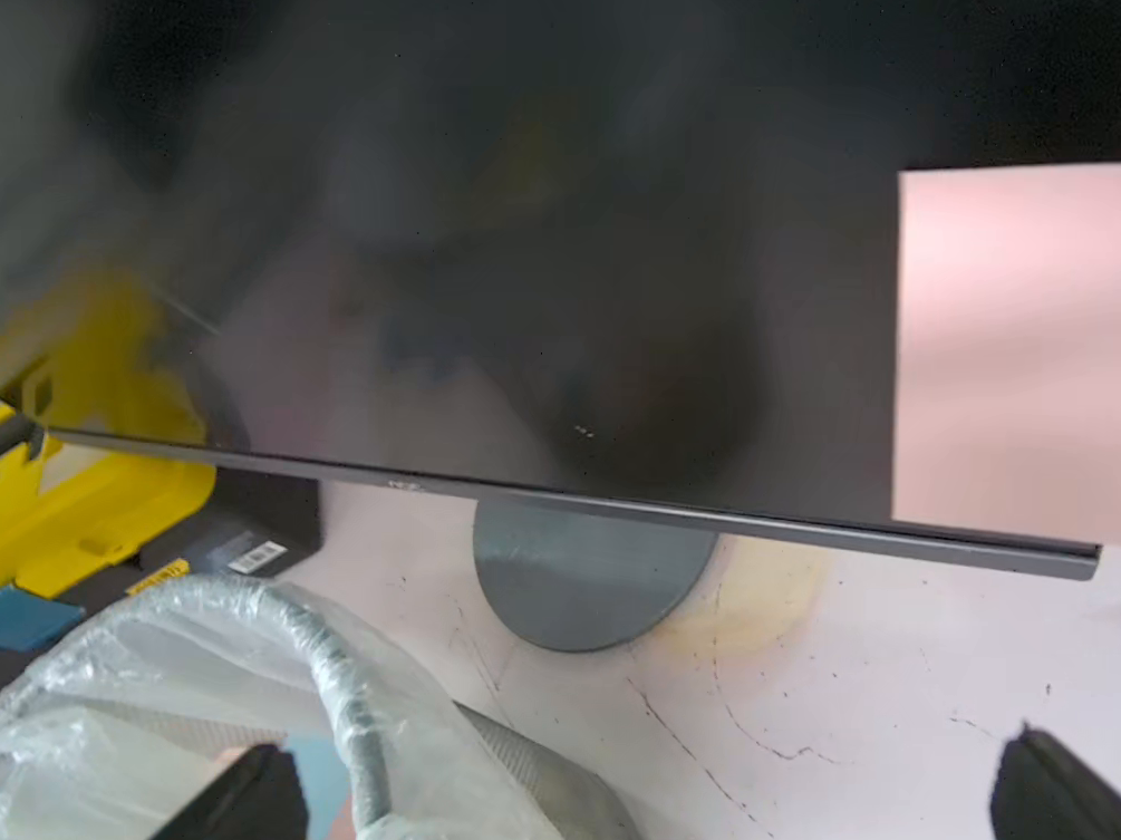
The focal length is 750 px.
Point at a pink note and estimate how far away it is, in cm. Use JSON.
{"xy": [1040, 253], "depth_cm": 15.0}
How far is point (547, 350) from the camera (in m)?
0.243
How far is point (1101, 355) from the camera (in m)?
0.150
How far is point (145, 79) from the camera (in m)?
0.191
